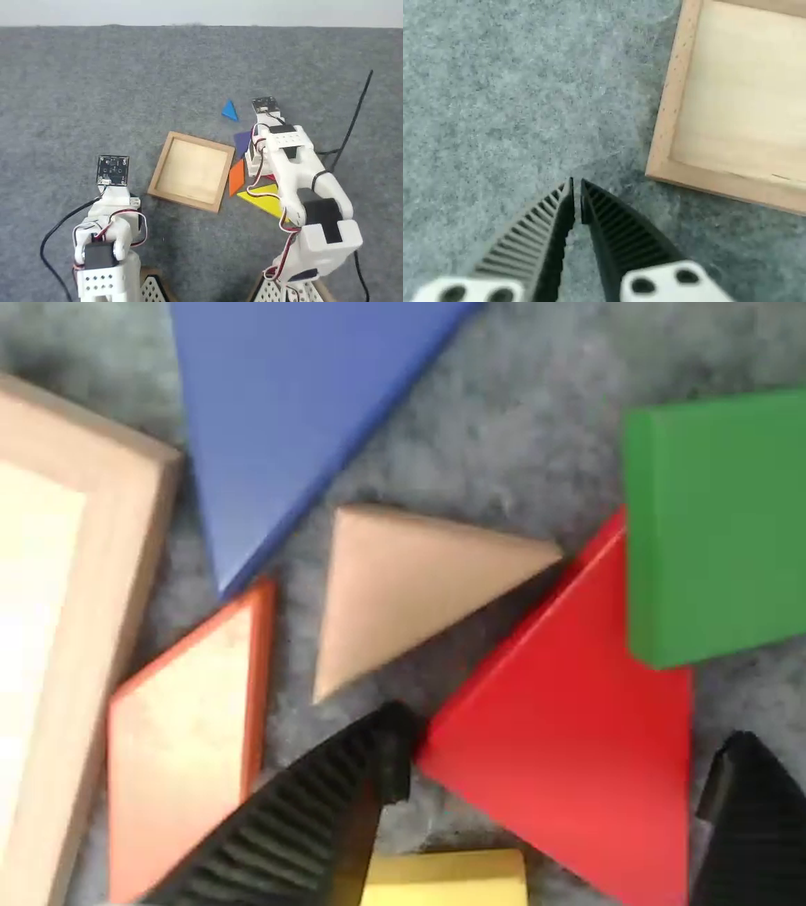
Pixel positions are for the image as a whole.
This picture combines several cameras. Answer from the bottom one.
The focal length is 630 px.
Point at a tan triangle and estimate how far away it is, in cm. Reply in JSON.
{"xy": [403, 584], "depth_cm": 9.4}
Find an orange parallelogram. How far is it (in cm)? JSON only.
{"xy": [188, 738], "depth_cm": 11.3}
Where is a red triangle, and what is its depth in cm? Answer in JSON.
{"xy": [569, 724], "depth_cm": 10.4}
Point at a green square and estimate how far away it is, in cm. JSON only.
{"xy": [742, 523], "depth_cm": 8.7}
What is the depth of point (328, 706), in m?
0.113
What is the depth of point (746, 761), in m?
0.103
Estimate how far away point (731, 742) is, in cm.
10.9
